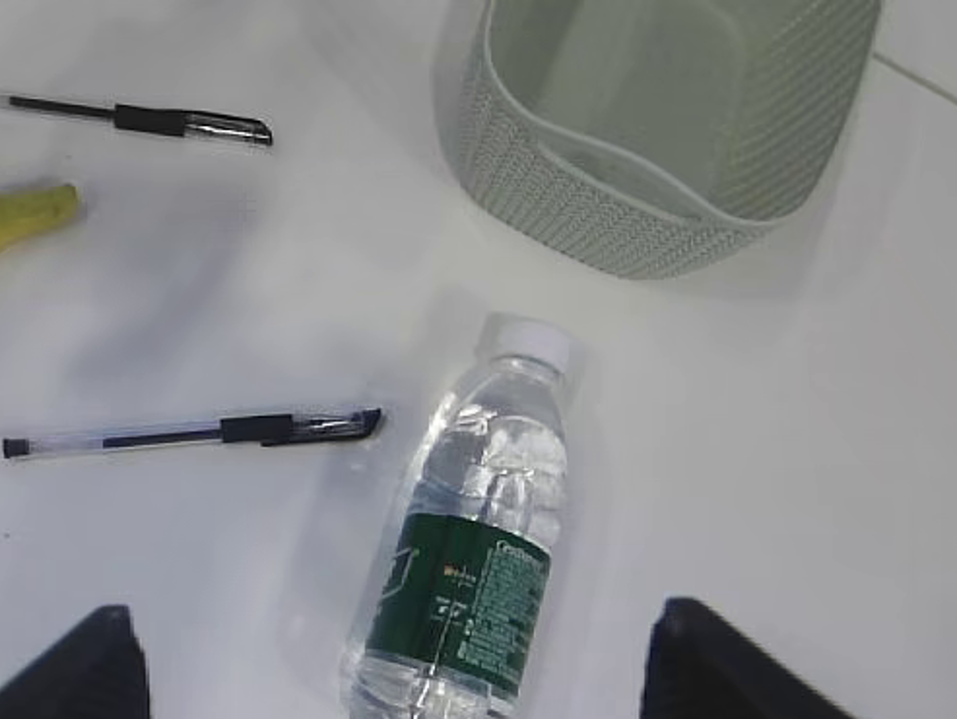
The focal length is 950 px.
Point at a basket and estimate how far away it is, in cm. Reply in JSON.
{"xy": [645, 135], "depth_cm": 48.3}
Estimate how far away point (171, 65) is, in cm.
43.8
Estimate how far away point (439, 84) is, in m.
0.467
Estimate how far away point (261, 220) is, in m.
0.427
